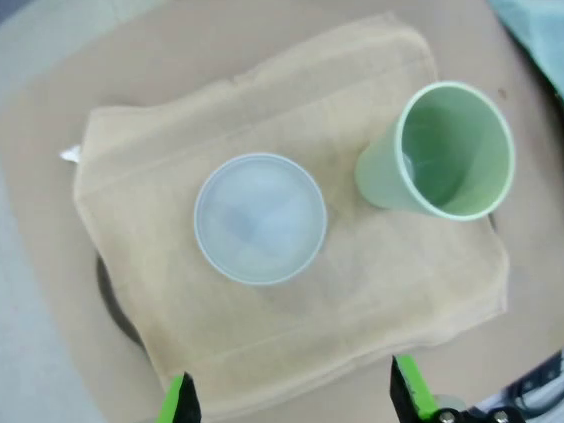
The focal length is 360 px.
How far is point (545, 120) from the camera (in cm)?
39.3
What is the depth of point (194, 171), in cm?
35.0
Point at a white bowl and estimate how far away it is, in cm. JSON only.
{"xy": [260, 218], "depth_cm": 33.7}
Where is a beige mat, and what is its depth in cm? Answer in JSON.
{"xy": [334, 294], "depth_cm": 37.6}
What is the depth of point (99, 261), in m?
0.356
